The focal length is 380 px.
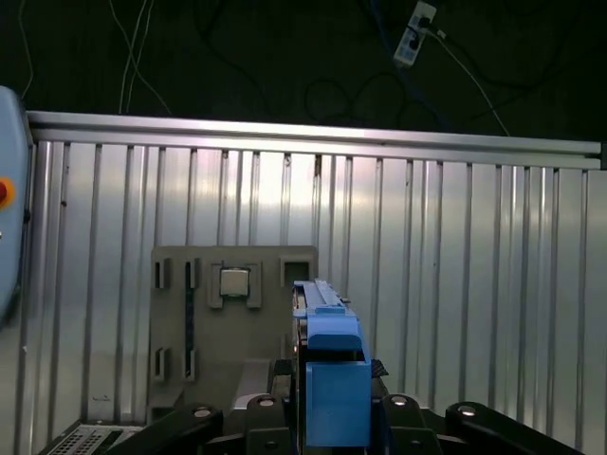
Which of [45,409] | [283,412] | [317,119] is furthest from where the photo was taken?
[317,119]

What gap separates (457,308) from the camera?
19.30 inches

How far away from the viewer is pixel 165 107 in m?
1.306

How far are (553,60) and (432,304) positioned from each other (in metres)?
1.387

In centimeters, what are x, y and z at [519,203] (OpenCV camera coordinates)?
(29.1, -3.8, 49.8)

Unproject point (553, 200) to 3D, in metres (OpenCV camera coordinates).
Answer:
(0.339, -0.042, 0.501)

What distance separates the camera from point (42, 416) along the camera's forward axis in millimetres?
463

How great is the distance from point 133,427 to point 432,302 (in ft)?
1.322

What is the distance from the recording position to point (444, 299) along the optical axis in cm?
49.0

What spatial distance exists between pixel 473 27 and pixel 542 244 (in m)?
1.195

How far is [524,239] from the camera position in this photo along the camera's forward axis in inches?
19.58

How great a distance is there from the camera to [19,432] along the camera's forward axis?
462 millimetres

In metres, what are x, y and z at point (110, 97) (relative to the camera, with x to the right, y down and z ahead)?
(-0.666, -0.471, 1.303)

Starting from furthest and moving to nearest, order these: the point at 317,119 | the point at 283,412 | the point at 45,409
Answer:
the point at 317,119, the point at 45,409, the point at 283,412

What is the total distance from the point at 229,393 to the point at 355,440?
1.287ft

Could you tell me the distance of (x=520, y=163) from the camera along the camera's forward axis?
1.632ft

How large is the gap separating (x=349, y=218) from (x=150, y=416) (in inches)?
13.19

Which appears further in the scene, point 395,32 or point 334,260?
point 395,32

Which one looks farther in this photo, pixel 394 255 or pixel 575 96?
pixel 575 96

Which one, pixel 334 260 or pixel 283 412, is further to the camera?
pixel 334 260

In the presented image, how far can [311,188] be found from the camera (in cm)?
48.7

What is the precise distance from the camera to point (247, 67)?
1.319 metres

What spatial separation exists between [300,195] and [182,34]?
113.1 cm
